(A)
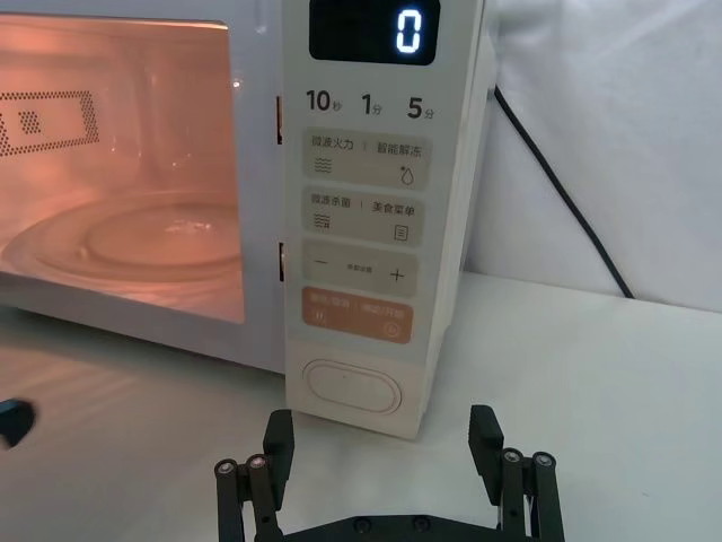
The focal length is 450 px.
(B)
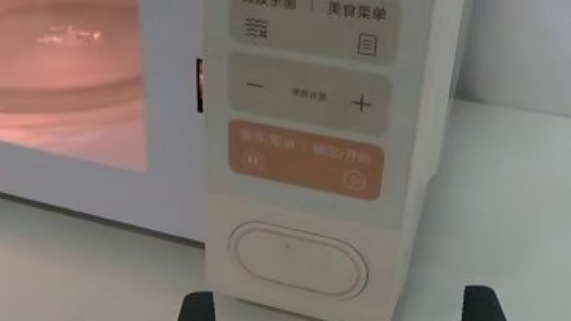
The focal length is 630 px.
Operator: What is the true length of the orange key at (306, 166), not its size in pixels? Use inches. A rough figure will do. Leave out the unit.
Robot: 2
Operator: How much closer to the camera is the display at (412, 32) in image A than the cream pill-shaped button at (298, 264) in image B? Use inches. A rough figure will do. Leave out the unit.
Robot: 3
